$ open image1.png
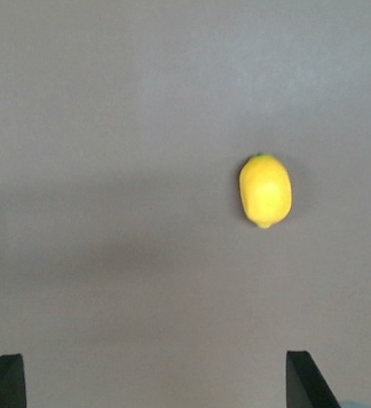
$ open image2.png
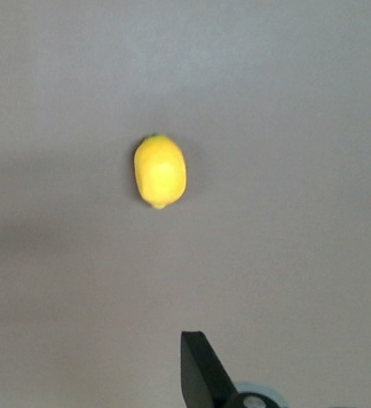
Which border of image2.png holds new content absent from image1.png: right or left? Right.
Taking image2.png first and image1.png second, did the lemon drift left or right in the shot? Right.
